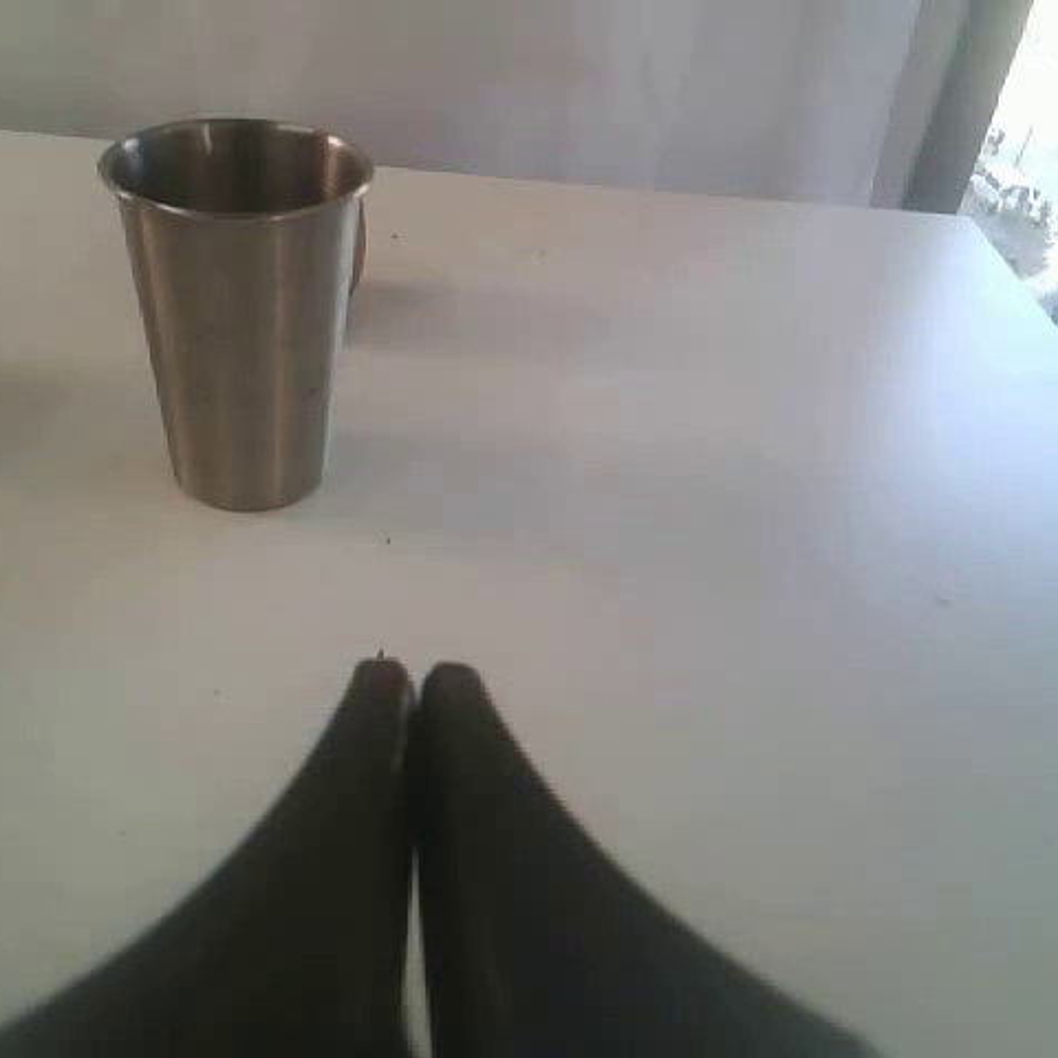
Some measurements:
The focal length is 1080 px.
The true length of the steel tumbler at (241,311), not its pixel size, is 137 mm.
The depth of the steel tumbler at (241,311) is 343 mm.
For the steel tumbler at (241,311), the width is 74 mm.
